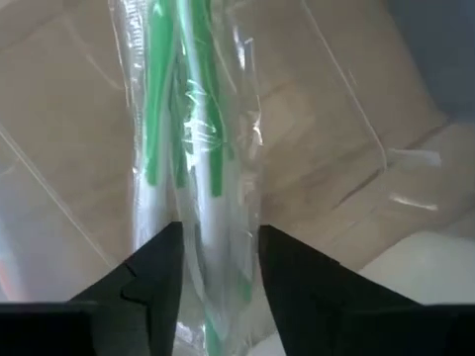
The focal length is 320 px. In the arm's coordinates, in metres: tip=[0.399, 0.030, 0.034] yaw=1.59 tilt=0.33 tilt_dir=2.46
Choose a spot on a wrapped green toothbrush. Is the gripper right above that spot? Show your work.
Wrapped green toothbrush: at (189, 147)
Going straight down, the gripper lands at: (215, 231)
Error right in the picture ≈ -0.009 m
Error up in the picture ≈ 0.030 m
Picture right, in the arm's axes = (cos(yaw), sin(yaw)) = (cos(1.59), sin(1.59)) = (-0.019, 1.000)
Picture up, in the arm's axes = (-sin(yaw), cos(yaw)) = (-1.000, -0.019)
Move = error right × picture right + error up × picture up = -0.009 × (-0.019, 1.000) + 0.030 × (-1.000, -0.019) = (-0.030, -0.010) m
New position = tip + move = (0.399, 0.030) + (-0.030, -0.010) = (0.369, 0.020) m
Length of the move = √((-0.030)² + (-0.010)²) = 0.032 m
Lined up (within 0.02 m)? 0.032 ≥ 0.02, so no
